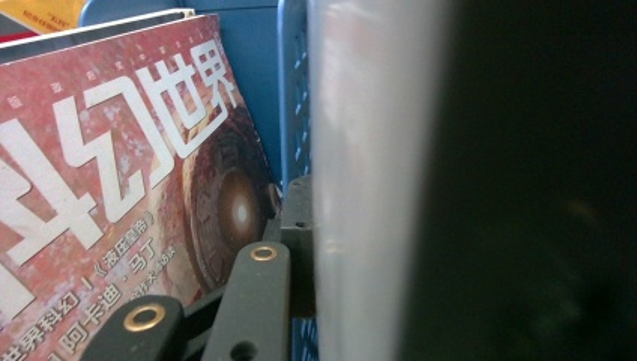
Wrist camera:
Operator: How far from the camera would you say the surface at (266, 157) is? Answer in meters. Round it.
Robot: 0.24 metres
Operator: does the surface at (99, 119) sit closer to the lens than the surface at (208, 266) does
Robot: Yes
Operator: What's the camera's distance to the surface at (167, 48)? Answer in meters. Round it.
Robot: 0.14 metres
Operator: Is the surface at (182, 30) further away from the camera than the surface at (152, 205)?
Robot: Yes
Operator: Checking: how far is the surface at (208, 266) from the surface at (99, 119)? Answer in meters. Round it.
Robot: 0.08 metres
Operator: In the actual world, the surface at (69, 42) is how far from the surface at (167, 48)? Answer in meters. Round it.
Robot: 0.04 metres
